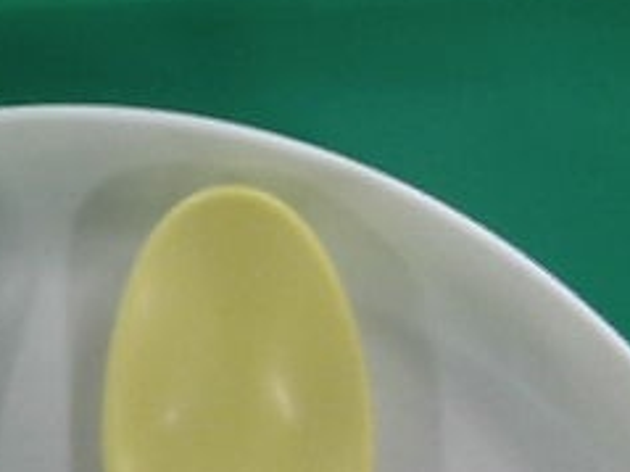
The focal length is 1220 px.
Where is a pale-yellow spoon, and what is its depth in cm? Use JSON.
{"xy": [235, 383], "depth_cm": 15.4}
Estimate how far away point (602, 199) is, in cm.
17.3
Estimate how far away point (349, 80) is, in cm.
17.4
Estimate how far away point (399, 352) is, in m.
0.16
